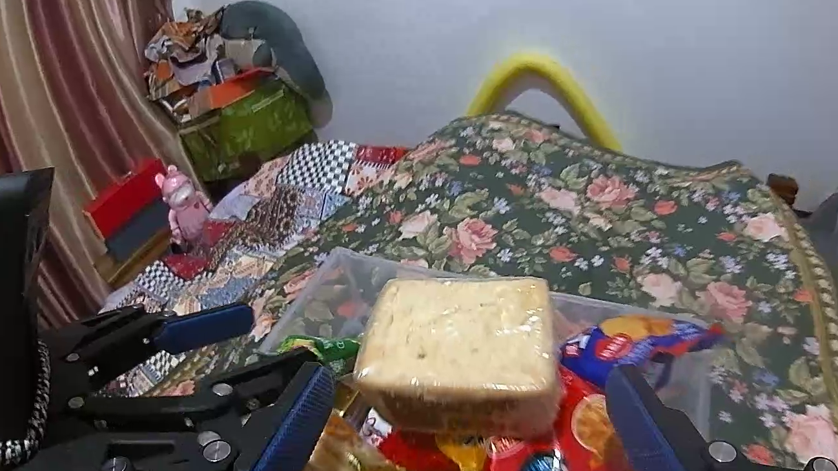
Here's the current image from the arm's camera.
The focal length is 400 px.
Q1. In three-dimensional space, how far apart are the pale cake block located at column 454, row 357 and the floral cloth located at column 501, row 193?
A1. approximately 0.331 m

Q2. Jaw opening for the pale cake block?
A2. approximately 0.075 m

